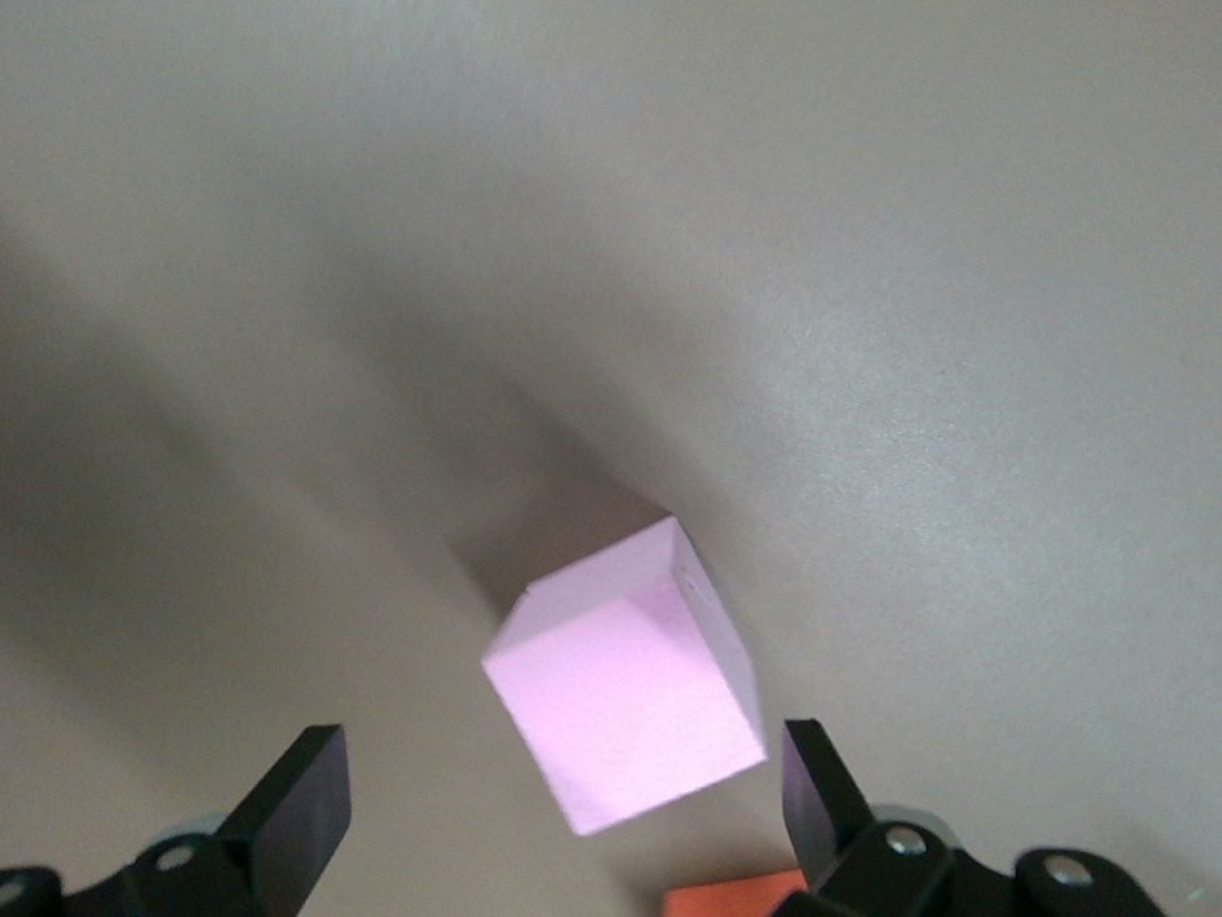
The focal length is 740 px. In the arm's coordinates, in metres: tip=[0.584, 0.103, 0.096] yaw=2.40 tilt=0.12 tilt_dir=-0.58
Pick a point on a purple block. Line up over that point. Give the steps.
Purple block: pixel (617, 663)
Where the gripper would land: (592, 657)
Error right in the image ≈ 0.007 m
Error up in the image ≈ -0.002 m
Image right, in the arm's axes = (cos(yaw), sin(yaw)) = (cos(2.40), sin(2.40)) = (-0.737, 0.675)
Image up, in the arm's axes = (-sin(yaw), cos(yaw)) = (-0.675, -0.737)
Move = error right × image right + error up × image up = 0.007 × (-0.737, 0.675) + (-0.002) × (-0.675, -0.737) = (-0.004, 0.006) m
Target = tip + move = (0.584, 0.103) + (-0.004, 0.006) = (0.580, 0.109) m
Distance to move = √((-0.004)² + 0.006²) = 0.007 m
Already lined up (within 0.02 m)? 0.007 < 0.02, so yes
